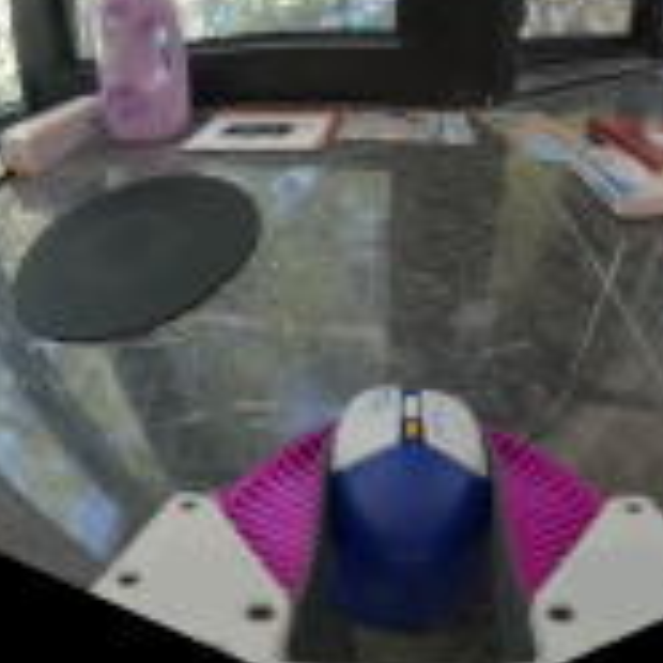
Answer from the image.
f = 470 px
- the surface at (467, 499) depth (from camera): 0.122 m
- the surface at (649, 414) depth (from camera): 0.201 m
- nearest to cam (the surface at (179, 510)|the surface at (270, 334)): the surface at (179, 510)
- range the surface at (537, 24) to the surface at (489, 622): 0.805 m
- viewer distance to the surface at (537, 24): 0.589 m
- the surface at (499, 307) distance from lens: 0.271 m
- distance from camera to the surface at (489, 622): 0.147 m
